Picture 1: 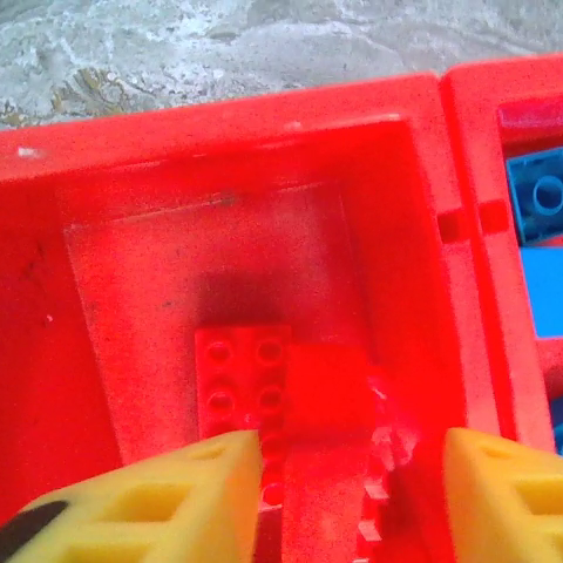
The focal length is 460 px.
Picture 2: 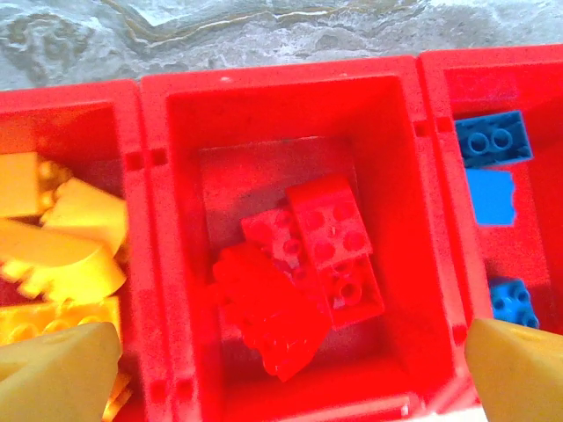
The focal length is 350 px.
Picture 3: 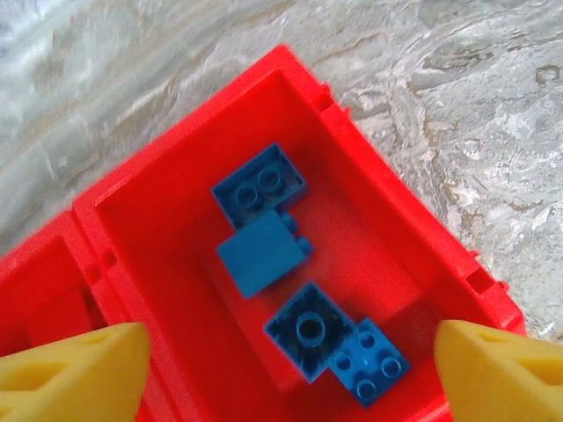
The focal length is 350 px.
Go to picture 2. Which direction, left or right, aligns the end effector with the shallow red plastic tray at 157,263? left
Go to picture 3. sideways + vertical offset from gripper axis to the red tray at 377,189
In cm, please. right 3.4, up 2.2
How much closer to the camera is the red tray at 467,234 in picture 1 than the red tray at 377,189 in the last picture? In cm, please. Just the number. 3.0
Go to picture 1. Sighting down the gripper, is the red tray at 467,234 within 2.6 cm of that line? no
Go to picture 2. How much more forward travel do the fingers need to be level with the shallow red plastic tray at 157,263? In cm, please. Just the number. 4.1
